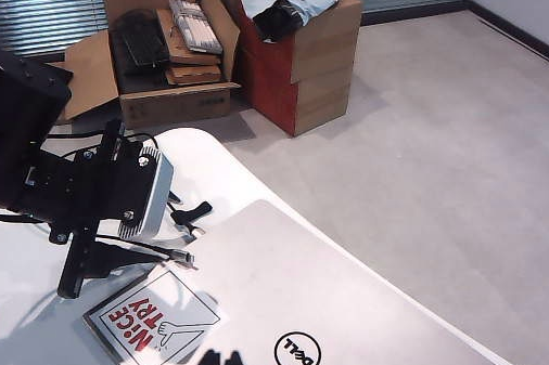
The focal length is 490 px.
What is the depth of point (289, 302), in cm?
45.9
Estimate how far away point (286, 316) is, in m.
0.448
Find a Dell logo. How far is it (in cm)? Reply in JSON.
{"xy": [297, 350], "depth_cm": 42.4}
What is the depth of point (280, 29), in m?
1.523
